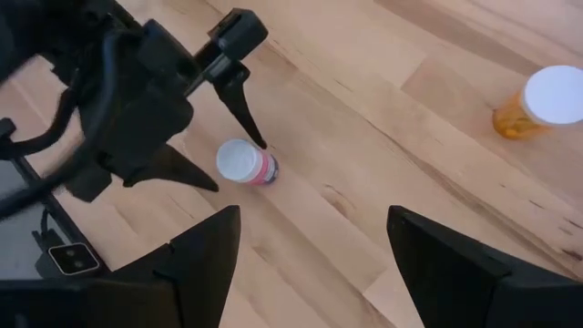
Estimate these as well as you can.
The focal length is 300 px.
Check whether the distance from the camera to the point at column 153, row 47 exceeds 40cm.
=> No.
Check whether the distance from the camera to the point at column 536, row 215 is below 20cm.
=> No.
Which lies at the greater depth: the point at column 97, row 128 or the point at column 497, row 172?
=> The point at column 497, row 172.
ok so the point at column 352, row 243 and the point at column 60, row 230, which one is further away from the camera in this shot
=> The point at column 60, row 230.
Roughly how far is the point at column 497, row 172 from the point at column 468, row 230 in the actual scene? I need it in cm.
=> About 6.1cm.
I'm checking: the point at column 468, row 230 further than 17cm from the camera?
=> Yes.
